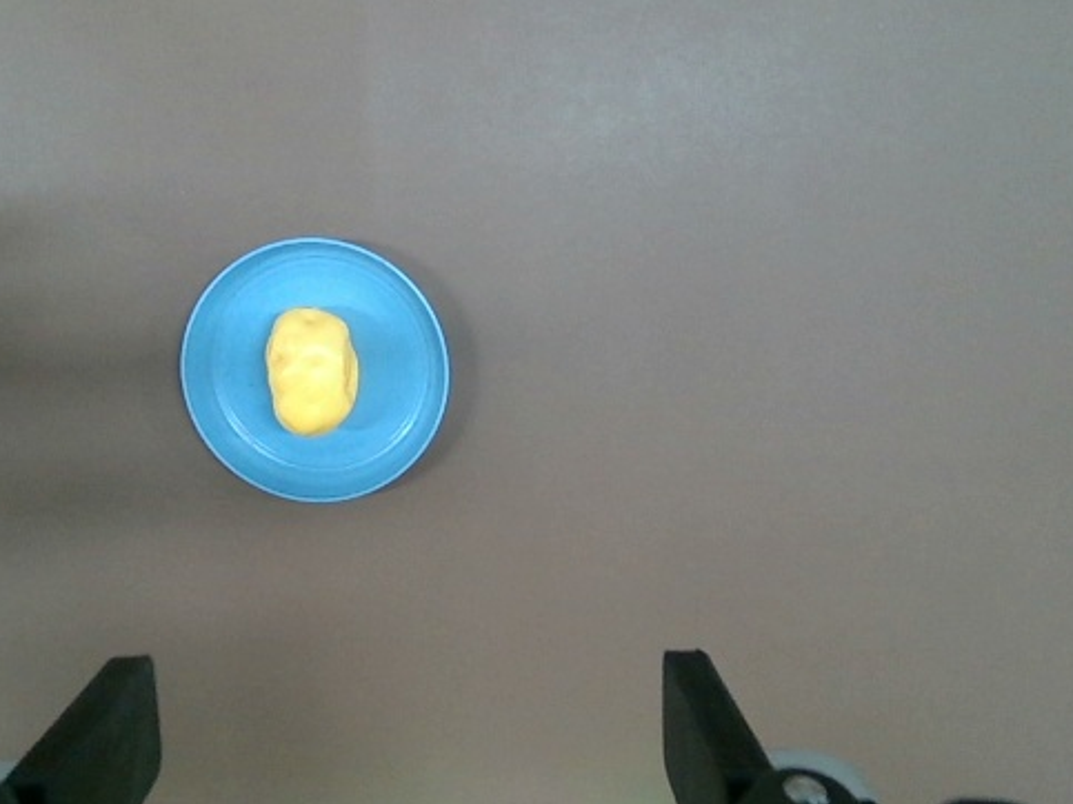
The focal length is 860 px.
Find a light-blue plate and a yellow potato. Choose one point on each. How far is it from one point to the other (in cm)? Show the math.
Light-blue plate: at (341, 278), depth ≈ 63.2 cm
Yellow potato: at (312, 360), depth ≈ 59.7 cm
Difference across the image ≈ 6.2 cm
Depth difference = 63.2 − 59.7 = 3.5 cm
Total distance = √(difference across the image² + depth difference²) = √(6.2² + 3.5²) = 7.1 cm
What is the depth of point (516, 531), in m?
0.67
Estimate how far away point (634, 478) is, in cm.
66.3
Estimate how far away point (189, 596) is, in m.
0.69
